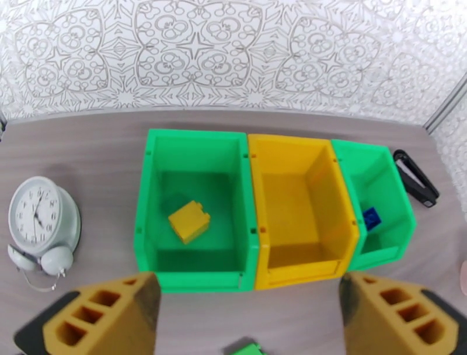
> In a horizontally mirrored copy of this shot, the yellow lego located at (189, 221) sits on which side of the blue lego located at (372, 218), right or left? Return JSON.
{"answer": "right"}
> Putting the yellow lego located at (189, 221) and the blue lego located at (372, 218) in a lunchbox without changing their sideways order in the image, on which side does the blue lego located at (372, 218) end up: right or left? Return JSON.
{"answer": "right"}
